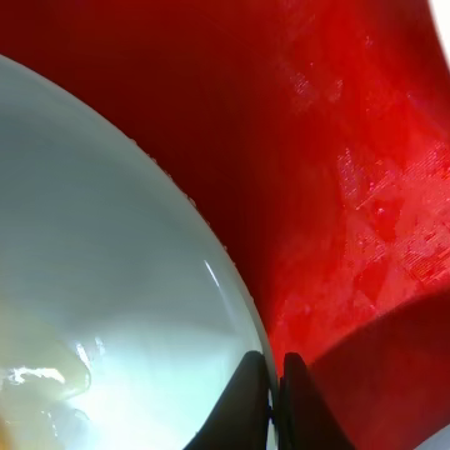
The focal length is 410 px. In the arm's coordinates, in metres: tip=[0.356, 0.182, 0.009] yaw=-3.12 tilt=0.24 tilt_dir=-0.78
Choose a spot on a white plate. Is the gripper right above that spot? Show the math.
White plate: pixel (18, 173)
Going straight down, the gripper lands at: (280, 337)
Error right in the picture ≈ -0.071 m
Error up in the picture ≈ 0.044 m
Picture right, in the arm's axes = (cos(yaw), sin(yaw)) = (cos(-3.12), sin(-3.12)) = (-1.000, -0.022)
Picture up, in the arm's axes = (-sin(yaw), cos(yaw)) = (0.022, -1.000)
Move = error right × picture right + error up × picture up = -0.071 × (-1.000, -0.022) + 0.044 × (0.022, -1.000) = (0.072, -0.042) m
New position = tip + move = (0.356, 0.182) + (0.072, -0.042) = (0.428, 0.140) m
Distance to move = √(0.072² + (-0.042)²) = 0.083 m
Lined up (within 0.02 m)? 0.083 ≥ 0.02, so no
